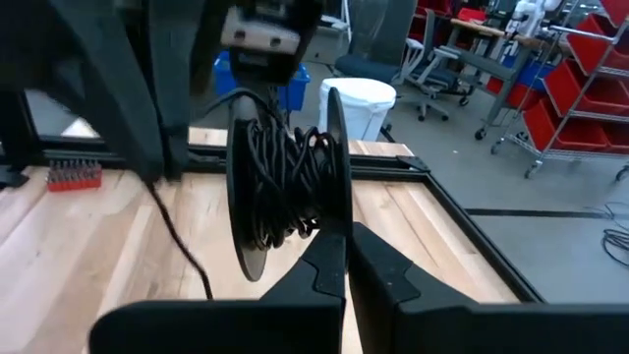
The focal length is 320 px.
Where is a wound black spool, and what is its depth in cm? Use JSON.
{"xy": [289, 186], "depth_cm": 12.0}
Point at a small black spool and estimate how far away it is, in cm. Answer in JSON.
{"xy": [335, 219], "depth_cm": 10.7}
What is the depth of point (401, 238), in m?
0.52
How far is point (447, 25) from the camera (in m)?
3.69
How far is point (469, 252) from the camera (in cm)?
52.3
